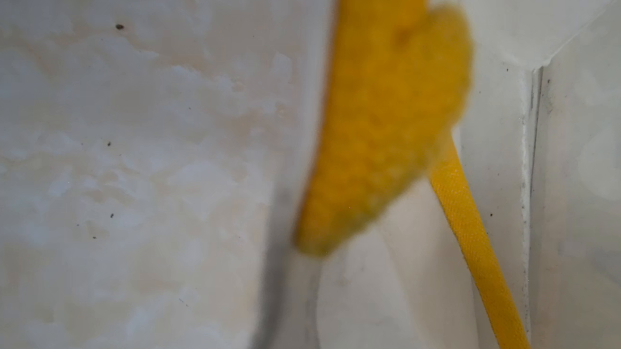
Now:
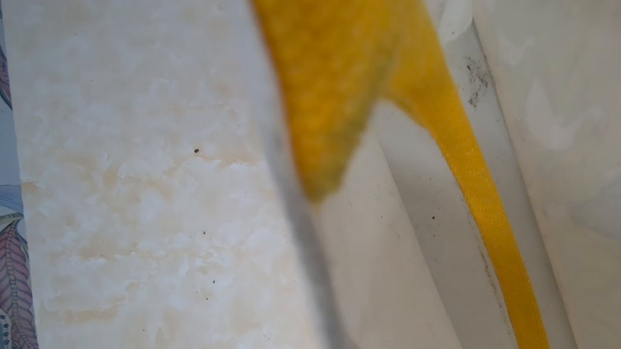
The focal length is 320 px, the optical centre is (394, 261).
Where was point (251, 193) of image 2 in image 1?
[197, 113]
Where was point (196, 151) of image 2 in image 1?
[120, 27]
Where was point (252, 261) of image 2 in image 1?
[182, 200]
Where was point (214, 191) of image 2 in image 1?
[139, 91]
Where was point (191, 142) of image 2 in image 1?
[113, 13]
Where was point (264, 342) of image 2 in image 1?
[180, 309]
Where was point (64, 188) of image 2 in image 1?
out of view
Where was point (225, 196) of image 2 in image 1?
[156, 104]
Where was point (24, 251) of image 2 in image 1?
out of view
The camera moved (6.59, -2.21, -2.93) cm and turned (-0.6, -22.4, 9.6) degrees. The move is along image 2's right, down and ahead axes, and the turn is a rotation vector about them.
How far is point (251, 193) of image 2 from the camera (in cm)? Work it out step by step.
In image 1: (197, 113)
Lens distortion: small, but non-square pixels can throw off triangulation
Estimated depth ≈ 25.9 cm
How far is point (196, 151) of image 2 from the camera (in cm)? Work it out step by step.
In image 1: (120, 27)
Lens distortion: small, but non-square pixels can throw off triangulation
Estimated depth ≈ 26.0 cm
